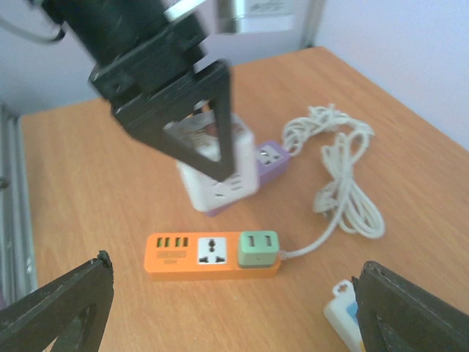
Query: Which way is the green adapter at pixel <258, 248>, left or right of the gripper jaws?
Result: right
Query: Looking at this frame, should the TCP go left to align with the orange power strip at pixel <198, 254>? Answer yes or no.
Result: yes
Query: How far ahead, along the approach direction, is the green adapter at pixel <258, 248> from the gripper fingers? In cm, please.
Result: around 16.4 centimetres
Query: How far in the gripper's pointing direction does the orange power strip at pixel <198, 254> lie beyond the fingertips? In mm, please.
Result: around 192 millimetres
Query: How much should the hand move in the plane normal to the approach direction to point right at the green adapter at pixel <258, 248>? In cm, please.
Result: right by 2.5 centimetres; down by 12.8 centimetres
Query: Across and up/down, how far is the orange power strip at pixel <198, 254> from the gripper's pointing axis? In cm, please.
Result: left by 4.2 centimetres; down by 16.0 centimetres
